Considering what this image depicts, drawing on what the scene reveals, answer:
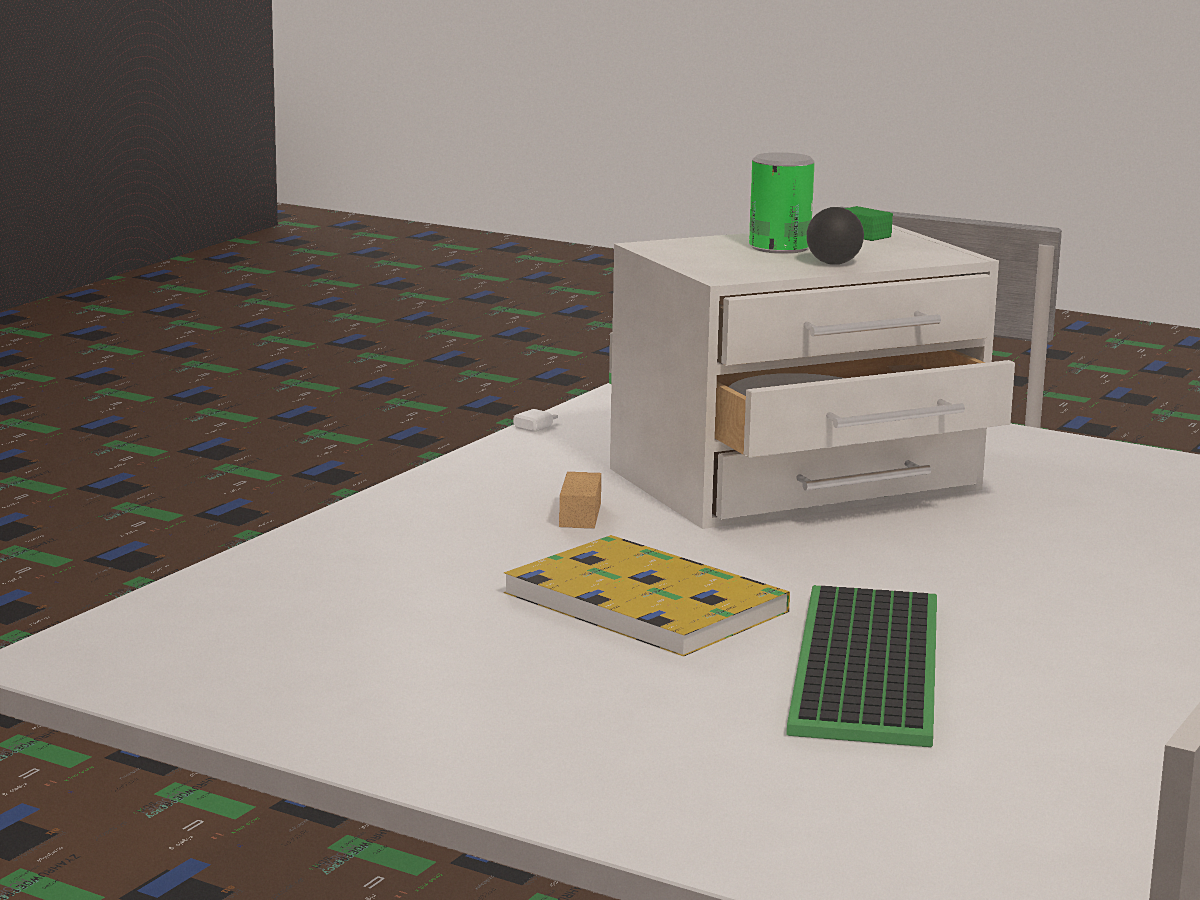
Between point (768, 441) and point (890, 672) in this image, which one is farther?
point (768, 441)

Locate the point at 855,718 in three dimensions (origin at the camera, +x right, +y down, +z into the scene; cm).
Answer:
(22.9, 24.1, 195.6)

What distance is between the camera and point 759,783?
73.39 inches

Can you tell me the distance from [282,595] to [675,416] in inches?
20.73

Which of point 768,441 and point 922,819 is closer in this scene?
point 922,819

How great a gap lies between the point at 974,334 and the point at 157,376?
3854 mm

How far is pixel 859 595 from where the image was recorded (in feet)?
7.393

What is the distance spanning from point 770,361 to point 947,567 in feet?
1.011

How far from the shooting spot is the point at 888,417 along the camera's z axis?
2436mm

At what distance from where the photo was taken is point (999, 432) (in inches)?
113.91

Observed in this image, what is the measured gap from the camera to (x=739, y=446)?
2435mm

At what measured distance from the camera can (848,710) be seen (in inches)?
77.67

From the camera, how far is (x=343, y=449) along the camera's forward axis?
17.786 feet

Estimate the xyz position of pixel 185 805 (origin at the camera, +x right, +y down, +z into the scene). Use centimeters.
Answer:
(-67.2, 57.6, 353.6)

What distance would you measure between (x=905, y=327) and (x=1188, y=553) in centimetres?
40.9

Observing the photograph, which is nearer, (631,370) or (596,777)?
(596,777)

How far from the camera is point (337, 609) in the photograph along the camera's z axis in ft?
7.336
